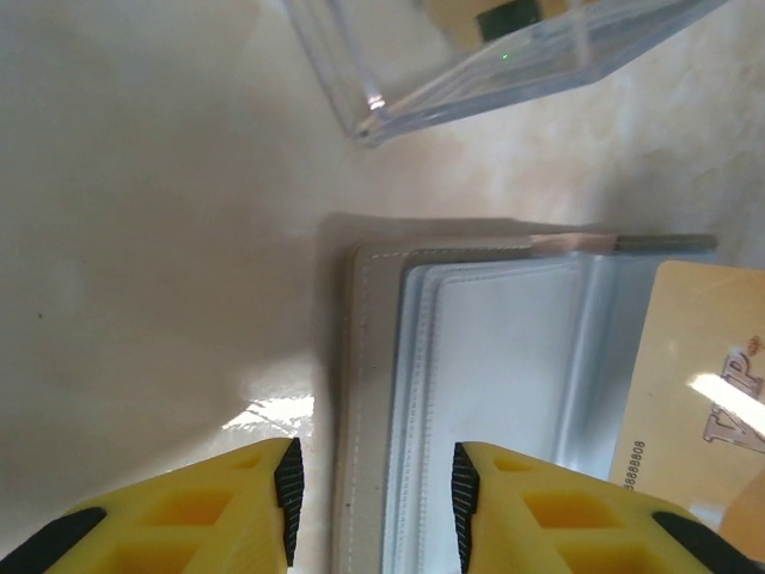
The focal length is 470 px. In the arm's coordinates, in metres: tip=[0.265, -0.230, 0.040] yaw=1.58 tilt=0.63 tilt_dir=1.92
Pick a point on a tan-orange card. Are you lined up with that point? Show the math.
Tan-orange card: at (691, 441)
Spot straight below the gripper: (318, 409)
Gap right in the image ≈ 0.096 m
Gap up in the image ≈ -0.019 m
Image right, in the arm's axes = (cos(yaw), sin(yaw)) = (cos(1.58), sin(1.58)) = (-0.009, 1.000)
Image up, in the arm's axes = (-sin(yaw), cos(yaw)) = (-1.000, -0.009)
Move = gap right · image right + gap up · image up = 0.096 · (-0.009, 1.000) + (-0.019) · (-1.000, -0.009) = (0.018, 0.096) m
Target = tip + move = (0.265, -0.230) + (0.018, 0.096) = (0.283, -0.134) m
Length of the move = √(0.018² + 0.096²) = 0.098 m
Lined up (within 0.02 m)? 0.098 ≥ 0.02, so no
